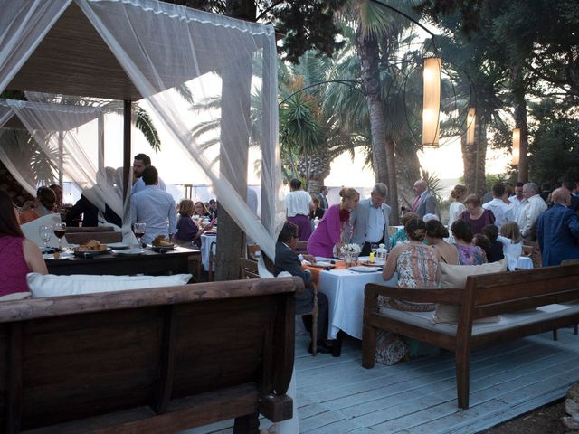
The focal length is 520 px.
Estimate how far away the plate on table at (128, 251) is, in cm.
478.1
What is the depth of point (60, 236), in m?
4.445
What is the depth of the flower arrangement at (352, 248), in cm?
518.8
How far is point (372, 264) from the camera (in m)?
5.332
